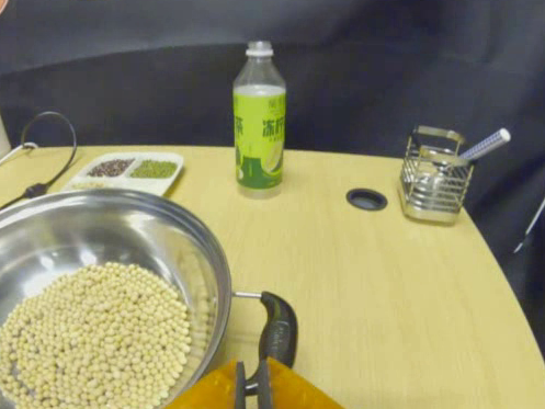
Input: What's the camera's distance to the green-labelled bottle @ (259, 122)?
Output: 40 centimeters.
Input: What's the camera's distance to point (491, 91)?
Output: 60 centimeters.
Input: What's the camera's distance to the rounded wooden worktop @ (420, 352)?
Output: 24 centimeters.
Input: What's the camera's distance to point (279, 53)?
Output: 61 centimeters.
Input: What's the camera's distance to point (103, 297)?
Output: 26 centimeters.
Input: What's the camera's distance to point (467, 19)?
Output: 52 centimeters.
